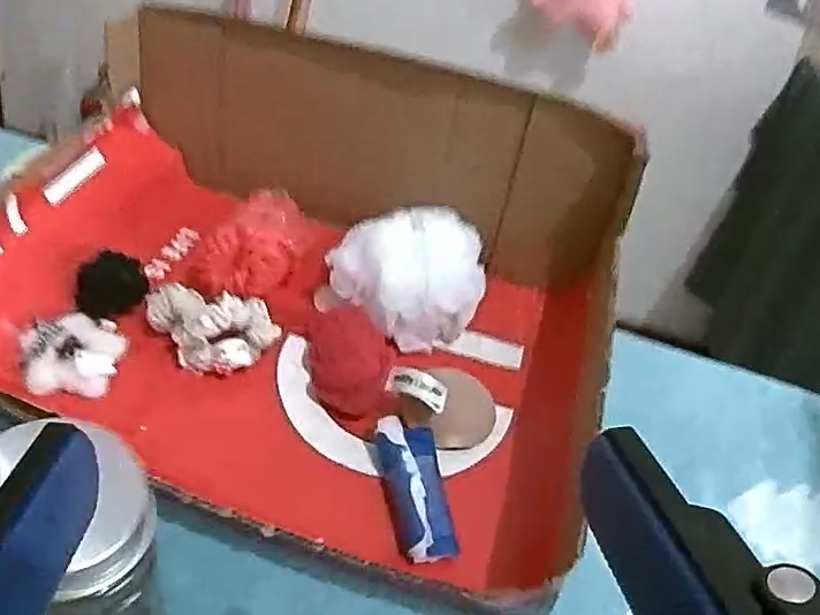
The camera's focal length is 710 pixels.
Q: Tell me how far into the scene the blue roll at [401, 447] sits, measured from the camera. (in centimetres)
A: Maybe 34.0 cm.
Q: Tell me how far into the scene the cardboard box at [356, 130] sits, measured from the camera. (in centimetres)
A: Maybe 46.9 cm.
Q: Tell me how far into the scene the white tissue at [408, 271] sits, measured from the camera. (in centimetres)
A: Maybe 39.7 cm.
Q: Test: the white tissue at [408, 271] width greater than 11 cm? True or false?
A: False
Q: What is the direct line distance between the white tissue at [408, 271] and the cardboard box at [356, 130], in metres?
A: Approximately 0.119 m.
